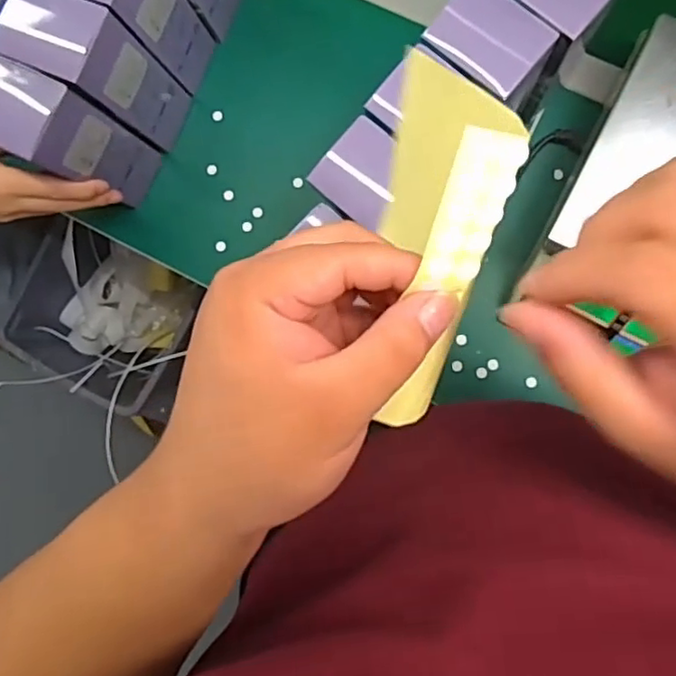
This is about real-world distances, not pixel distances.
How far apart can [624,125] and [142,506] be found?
1.603 ft

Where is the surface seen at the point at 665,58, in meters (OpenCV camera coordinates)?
(0.283, -0.244, 0.511)

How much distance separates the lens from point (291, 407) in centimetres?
21.6

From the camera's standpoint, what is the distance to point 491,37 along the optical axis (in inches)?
18.08

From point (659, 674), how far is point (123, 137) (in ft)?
1.819

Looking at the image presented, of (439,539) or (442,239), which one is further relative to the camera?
(439,539)

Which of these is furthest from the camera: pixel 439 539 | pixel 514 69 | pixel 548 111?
pixel 548 111

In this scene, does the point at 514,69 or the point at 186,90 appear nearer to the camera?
the point at 514,69

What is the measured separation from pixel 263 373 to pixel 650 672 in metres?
0.179

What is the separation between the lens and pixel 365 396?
0.223 metres

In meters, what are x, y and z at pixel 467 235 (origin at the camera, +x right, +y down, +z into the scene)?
(0.045, -0.037, 0.215)

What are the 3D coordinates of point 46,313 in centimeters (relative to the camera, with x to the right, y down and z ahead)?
(-45.5, -4.7, 101.3)

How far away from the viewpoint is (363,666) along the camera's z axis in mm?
257

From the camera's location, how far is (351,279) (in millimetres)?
224

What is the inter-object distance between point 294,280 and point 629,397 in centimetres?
11.6

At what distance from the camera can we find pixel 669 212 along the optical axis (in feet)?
0.573

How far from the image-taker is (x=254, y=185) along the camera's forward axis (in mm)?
660

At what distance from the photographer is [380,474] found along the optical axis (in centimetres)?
33.5

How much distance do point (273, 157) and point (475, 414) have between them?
41.0 cm

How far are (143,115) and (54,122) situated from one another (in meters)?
0.114

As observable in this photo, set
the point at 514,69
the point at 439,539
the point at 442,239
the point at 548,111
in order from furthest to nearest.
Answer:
the point at 548,111 → the point at 514,69 → the point at 439,539 → the point at 442,239

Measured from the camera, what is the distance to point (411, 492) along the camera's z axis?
1.073 feet
